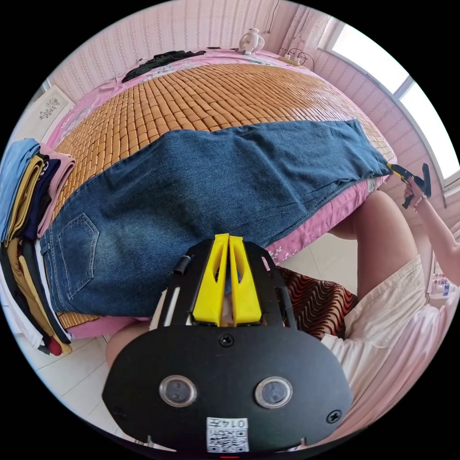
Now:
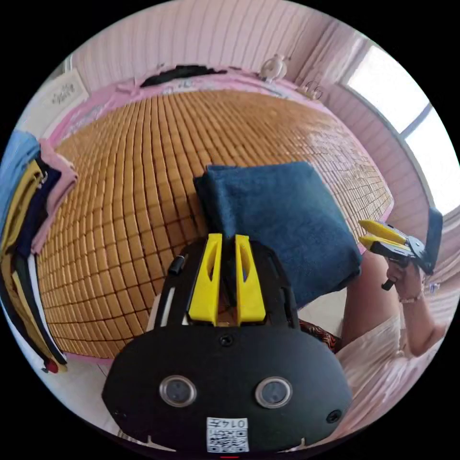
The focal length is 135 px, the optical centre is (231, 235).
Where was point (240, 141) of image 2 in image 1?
[215, 100]
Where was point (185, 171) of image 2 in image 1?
[163, 129]
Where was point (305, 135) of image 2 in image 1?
[286, 90]
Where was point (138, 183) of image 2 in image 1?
[124, 148]
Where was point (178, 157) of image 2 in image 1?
[157, 121]
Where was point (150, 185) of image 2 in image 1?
[133, 146]
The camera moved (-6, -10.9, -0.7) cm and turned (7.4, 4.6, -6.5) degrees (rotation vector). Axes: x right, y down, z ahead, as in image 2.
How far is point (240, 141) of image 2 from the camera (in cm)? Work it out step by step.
Same point in image 1: (215, 100)
Lens distortion: too large to triangulate
Depth ≈ 35.9 cm
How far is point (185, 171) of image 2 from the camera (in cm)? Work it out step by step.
Same point in image 1: (163, 129)
Lens distortion: too large to triangulate
Depth ≈ 28.5 cm
